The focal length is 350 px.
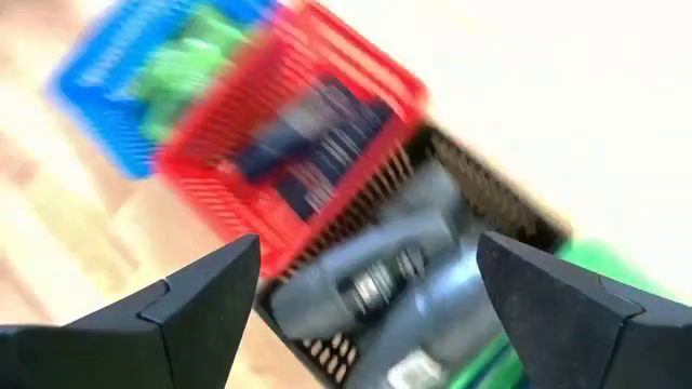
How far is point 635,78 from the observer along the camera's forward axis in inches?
9.25

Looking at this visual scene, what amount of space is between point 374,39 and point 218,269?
9.10 inches

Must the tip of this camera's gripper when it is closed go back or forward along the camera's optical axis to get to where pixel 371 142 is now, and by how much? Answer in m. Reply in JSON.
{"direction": "forward", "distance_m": 0.107}

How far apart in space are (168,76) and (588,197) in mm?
296

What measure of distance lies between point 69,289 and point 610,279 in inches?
14.79

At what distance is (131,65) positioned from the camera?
26.9 centimetres

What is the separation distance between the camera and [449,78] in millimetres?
252

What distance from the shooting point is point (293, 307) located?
189 millimetres

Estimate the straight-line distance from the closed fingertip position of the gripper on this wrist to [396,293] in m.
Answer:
0.082

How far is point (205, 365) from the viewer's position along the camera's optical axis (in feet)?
0.240

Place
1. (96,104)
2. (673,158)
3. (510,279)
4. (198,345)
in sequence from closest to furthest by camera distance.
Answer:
(198,345), (510,279), (673,158), (96,104)

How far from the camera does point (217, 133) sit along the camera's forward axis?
0.250 metres

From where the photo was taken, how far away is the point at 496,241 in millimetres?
99

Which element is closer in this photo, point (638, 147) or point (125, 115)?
point (638, 147)

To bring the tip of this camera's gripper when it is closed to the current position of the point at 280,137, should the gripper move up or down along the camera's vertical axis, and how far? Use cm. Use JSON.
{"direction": "up", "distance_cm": 5.9}

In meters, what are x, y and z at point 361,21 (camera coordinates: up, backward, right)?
(0.132, -0.266, 0.012)

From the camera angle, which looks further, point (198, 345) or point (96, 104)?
point (96, 104)

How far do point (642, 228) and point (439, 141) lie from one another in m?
0.145

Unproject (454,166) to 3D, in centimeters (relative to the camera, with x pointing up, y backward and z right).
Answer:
(1.8, -22.3, 6.9)

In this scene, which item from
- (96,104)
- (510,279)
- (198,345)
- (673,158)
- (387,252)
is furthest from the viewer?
(96,104)

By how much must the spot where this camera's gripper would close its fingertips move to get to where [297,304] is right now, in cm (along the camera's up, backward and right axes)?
(-4.0, -7.9, -3.6)

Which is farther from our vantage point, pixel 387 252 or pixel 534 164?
pixel 534 164

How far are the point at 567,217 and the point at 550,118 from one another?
68 millimetres

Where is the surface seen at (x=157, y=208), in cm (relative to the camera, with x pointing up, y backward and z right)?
(-1.1, -29.4, -15.7)

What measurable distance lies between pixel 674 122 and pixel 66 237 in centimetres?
47.4

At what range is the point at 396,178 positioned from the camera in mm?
229

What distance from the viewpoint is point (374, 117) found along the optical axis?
22.2 centimetres
